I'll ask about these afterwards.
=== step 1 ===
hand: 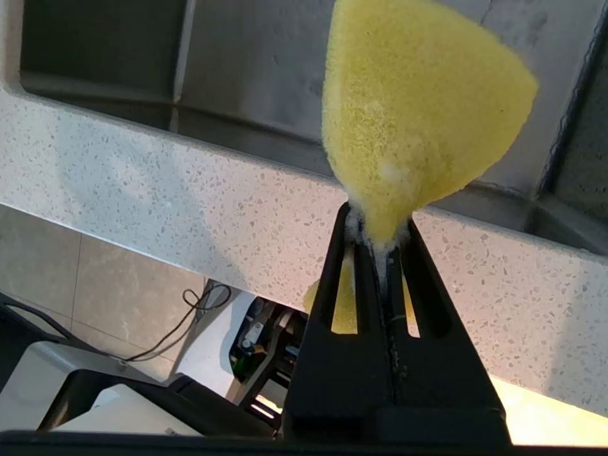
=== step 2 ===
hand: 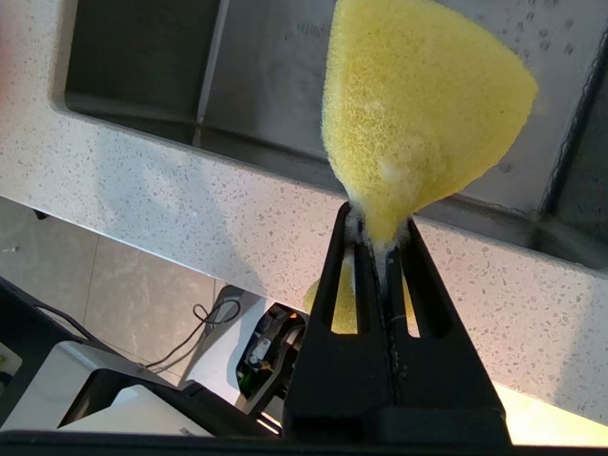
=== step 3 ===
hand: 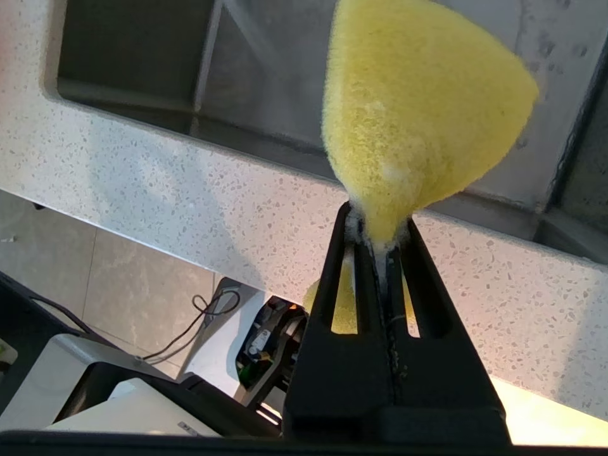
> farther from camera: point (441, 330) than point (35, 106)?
Nope.
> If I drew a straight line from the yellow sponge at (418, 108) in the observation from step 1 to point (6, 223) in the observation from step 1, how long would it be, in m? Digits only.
1.955
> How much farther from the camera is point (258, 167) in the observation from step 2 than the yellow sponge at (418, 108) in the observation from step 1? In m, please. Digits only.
0.253
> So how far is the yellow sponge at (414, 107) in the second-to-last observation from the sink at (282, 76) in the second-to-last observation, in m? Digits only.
0.501
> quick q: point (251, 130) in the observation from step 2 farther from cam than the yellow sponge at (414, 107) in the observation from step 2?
Yep.
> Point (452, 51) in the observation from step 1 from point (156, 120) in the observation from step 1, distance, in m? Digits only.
0.403
